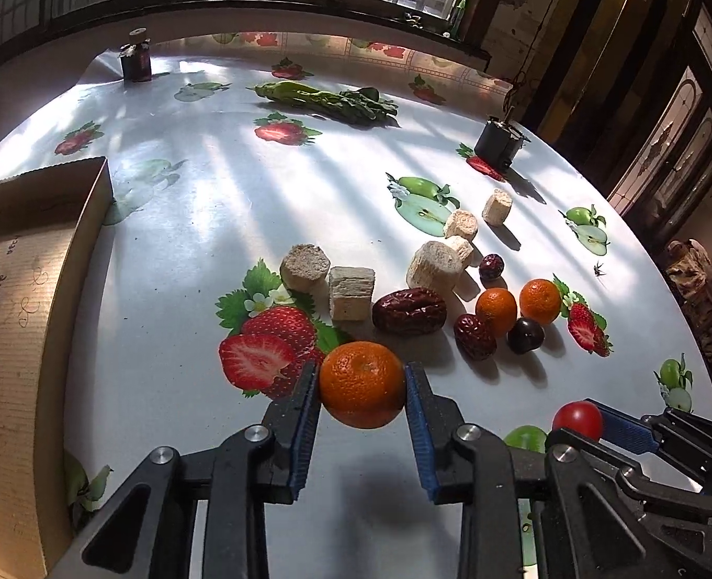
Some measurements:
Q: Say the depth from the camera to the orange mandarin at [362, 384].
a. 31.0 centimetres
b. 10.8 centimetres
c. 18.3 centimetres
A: b. 10.8 centimetres
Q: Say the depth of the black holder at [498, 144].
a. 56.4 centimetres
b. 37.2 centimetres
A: b. 37.2 centimetres
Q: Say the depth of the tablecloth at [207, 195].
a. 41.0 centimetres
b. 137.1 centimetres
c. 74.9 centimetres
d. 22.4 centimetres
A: d. 22.4 centimetres
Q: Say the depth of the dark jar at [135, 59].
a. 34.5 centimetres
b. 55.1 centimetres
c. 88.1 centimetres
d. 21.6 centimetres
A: a. 34.5 centimetres
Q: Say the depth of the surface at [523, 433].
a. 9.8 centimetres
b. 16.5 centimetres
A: b. 16.5 centimetres
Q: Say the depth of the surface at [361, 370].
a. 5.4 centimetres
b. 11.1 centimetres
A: b. 11.1 centimetres
